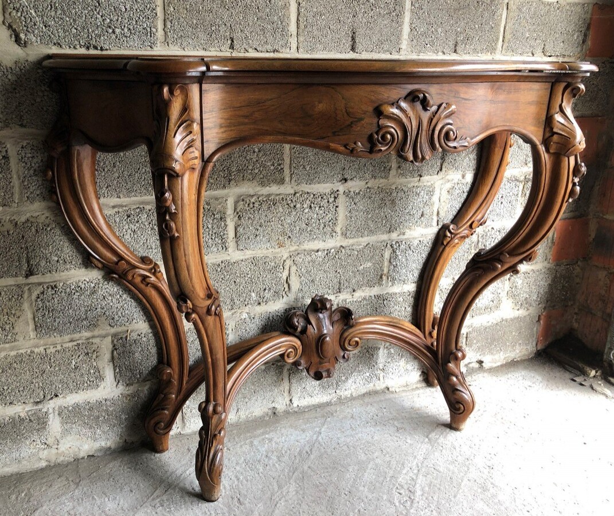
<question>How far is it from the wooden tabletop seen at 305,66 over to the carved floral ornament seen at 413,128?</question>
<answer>0.28 meters</answer>
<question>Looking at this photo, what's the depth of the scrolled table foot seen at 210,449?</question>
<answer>2.12 meters</answer>
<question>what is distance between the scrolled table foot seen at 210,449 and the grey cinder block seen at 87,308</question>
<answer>0.46 meters</answer>
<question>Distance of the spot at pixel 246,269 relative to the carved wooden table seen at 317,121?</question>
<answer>0.58 meters</answer>
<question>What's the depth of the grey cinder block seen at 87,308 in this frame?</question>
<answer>2.19 meters</answer>
